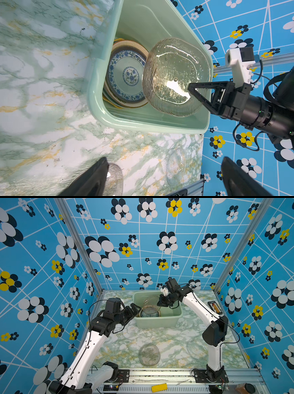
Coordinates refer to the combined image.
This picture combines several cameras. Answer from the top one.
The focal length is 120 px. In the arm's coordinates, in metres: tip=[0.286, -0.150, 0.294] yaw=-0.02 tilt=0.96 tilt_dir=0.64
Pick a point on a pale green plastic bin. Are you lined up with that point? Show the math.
Pale green plastic bin: pixel (98, 111)
Spot straight below the gripper: (74, 124)
Offset right in the picture ≈ -0.017 m, after correcting for the viewing angle (in raw pixels, the point is right of the landing spot)
Offset up in the picture ≈ 0.038 m
Picture right, in the arm's axes = (cos(yaw), sin(yaw)) = (cos(-0.02), sin(-0.02)) = (1.000, -0.020)
Picture up, in the arm's axes = (-sin(yaw), cos(yaw)) = (0.020, 1.000)
Move = offset right × picture right + offset up × picture up = -0.017 × (1.000, -0.020) + 0.038 × (0.020, 1.000) = (-0.016, 0.038) m
Target = tip + move = (0.286, -0.150) + (-0.016, 0.038) = (0.270, -0.112) m
Length of the move = √((-0.016)² + 0.038²) = 0.041 m
Lined up (within 0.02 m)? 0.041 ≥ 0.02, so no
